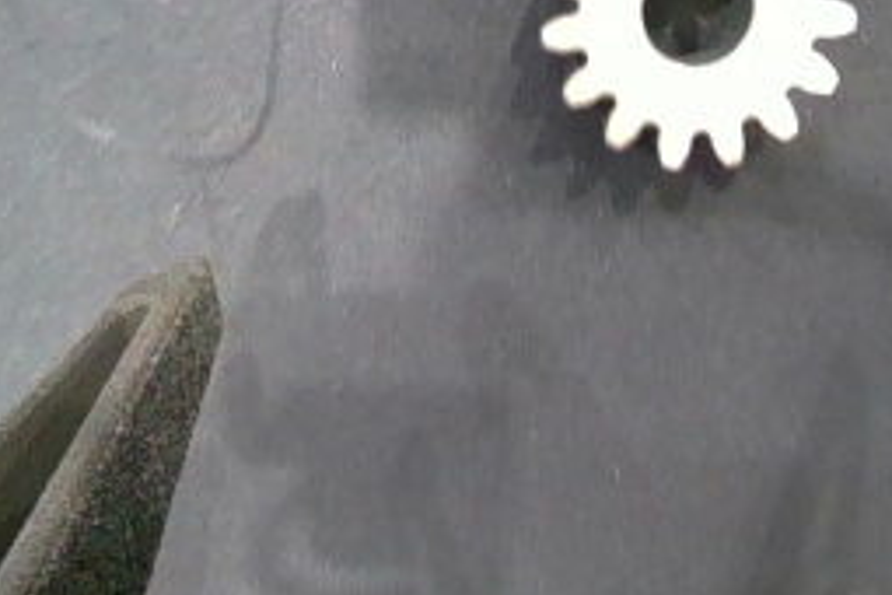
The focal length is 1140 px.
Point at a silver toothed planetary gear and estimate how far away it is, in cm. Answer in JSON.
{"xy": [697, 26], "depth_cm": 17.6}
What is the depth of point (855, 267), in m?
0.189
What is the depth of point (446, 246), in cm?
18.8
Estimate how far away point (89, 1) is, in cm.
17.5
